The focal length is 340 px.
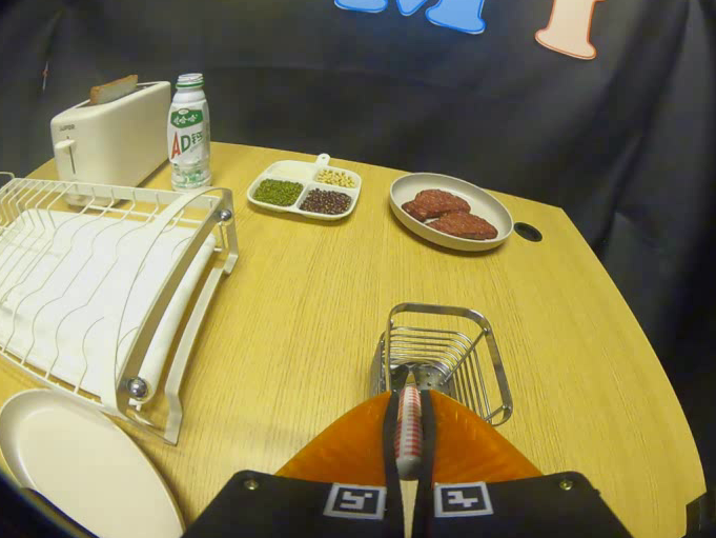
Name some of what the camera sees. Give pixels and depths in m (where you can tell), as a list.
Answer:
- red-and-white striped spoon handle [407,424]: 0.112 m
- wire basket [440,362]
- white wire dish rack [82,289]

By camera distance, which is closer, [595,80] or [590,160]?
[595,80]

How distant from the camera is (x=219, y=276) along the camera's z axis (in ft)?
1.039

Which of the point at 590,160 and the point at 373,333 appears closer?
the point at 373,333

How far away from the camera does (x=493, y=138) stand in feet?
2.359

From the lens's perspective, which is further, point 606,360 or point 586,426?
point 606,360

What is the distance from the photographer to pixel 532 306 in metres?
0.379

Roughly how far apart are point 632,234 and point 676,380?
1.550ft

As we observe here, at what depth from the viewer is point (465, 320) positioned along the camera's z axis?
1.119 feet

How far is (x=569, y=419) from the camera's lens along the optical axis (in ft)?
0.819

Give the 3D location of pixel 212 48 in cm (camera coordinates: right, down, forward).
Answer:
(-36.0, -55.5, 57.4)

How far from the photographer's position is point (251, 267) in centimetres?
36.8

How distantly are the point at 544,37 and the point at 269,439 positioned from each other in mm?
957

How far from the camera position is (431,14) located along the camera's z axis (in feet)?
1.770

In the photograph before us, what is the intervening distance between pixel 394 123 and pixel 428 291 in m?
0.531

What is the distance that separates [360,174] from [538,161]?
0.482 meters

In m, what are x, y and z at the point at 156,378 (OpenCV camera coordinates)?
(-0.156, 0.093, 0.216)

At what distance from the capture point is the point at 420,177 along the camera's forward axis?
56.0cm
